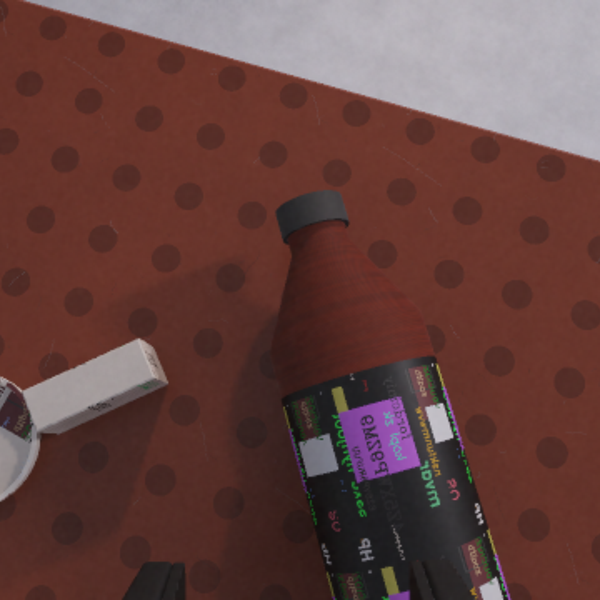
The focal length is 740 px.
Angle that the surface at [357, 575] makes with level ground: 42 degrees
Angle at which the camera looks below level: 78 degrees
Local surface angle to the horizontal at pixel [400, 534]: 5 degrees
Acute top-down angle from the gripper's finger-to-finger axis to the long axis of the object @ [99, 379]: 24 degrees
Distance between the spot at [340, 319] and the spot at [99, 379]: 11.0 cm
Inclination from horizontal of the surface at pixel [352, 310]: 27 degrees
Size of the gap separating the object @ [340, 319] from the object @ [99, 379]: 5.0 cm
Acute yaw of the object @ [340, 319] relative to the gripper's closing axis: 75 degrees
